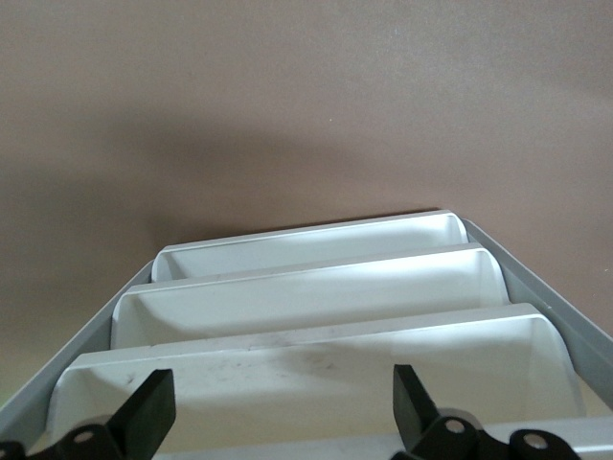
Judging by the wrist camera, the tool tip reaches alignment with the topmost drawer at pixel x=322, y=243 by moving up.
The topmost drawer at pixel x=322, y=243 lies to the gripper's right.
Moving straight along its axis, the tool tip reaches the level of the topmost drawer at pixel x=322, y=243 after 15 centimeters.
